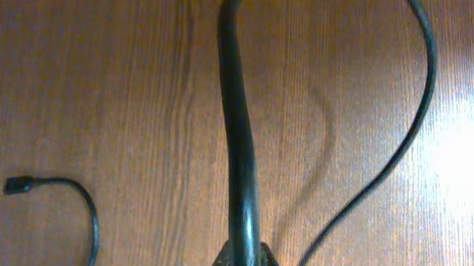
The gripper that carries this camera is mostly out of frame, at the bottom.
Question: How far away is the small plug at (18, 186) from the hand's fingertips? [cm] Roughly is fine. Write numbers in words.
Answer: Thirty centimetres.

